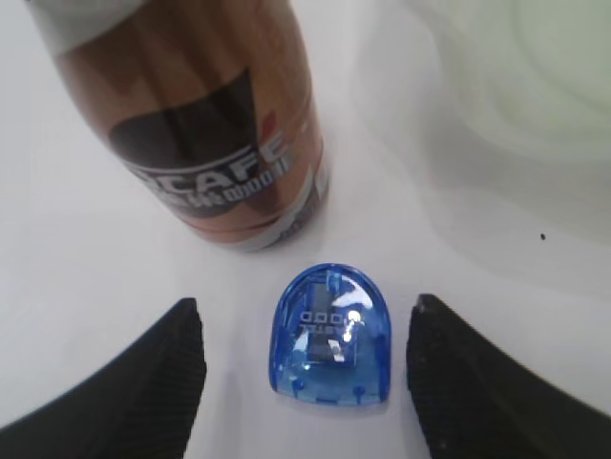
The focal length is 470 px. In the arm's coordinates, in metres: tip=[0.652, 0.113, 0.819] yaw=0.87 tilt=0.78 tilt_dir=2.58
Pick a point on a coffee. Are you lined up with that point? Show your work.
Coffee: at (210, 124)
Where the gripper would land if lowered vertically: (311, 319)
Gap right in the picture ≈ -0.015 m
Gap up in the picture ≈ 0.033 m
Picture right, in the arm's axes = (cos(yaw), sin(yaw)) = (cos(0.87), sin(0.87)) = (0.645, 0.764)
Picture up, in the arm's axes = (-sin(yaw), cos(yaw)) = (-0.764, 0.645)
Move = gap right × picture right + gap up × picture up = -0.015 × (0.645, 0.764) + 0.033 × (-0.764, 0.645) = (-0.035, 0.010) m
Target = tip + move = (0.652, 0.113) + (-0.035, 0.010) = (0.617, 0.123) m
Distance to move = √((-0.035)² + 0.010²) = 0.036 m
Lined up (within 0.02 m)? 0.036 ≥ 0.02, so no
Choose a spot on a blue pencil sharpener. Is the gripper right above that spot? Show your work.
Blue pencil sharpener: at (330, 335)
Where the gripper would land if lowered vertically: (311, 319)
Gap right in the picture ≈ 0.006 m
Gap up in the picture ≈ -0.005 m
Picture right, in the arm's axes = (cos(yaw), sin(yaw)) = (cos(0.87), sin(0.87)) = (0.645, 0.764)
Picture up, in the arm's axes = (-sin(yaw), cos(yaw)) = (-0.764, 0.645)
Move = gap right × picture right + gap up × picture up = 0.006 × (0.645, 0.764) + (-0.005) × (-0.764, 0.645) = (0.008, 0.001) m
Target = tip + move = (0.652, 0.113) + (0.008, 0.001) = (0.660, 0.114) m
Distance to move = √(0.008² + 0.001²) = 0.008 m
Lined up (within 0.02 m)? 0.008 < 0.02, so yes
